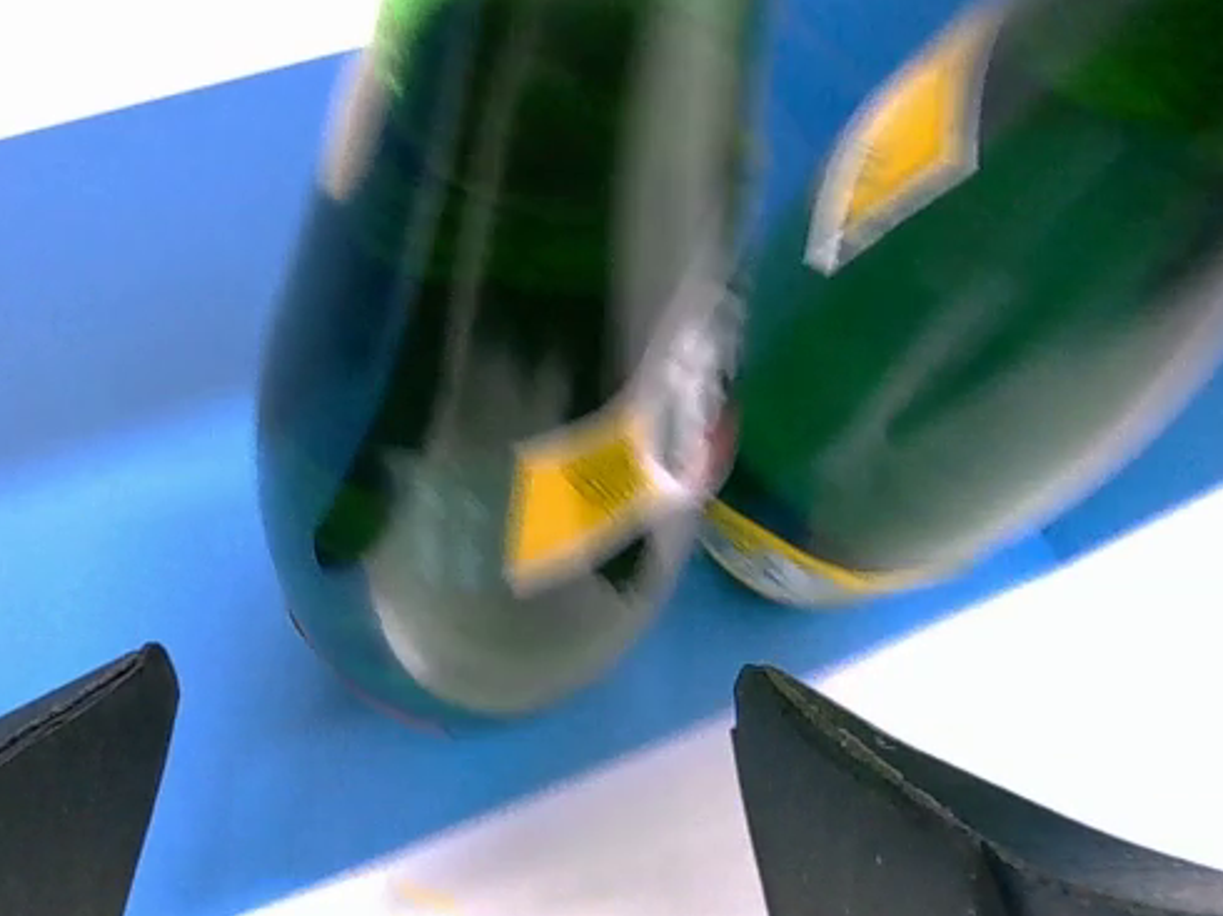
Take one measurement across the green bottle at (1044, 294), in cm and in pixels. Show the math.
Physical span ≈ 6.0 cm
Edges: (847, 130), (1178, 406)
Span in pixels = √((1178 - 847)² + (406 - 130)²) = 431 px
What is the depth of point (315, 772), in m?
0.202
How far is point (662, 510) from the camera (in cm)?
10.7
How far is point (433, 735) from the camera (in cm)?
20.6
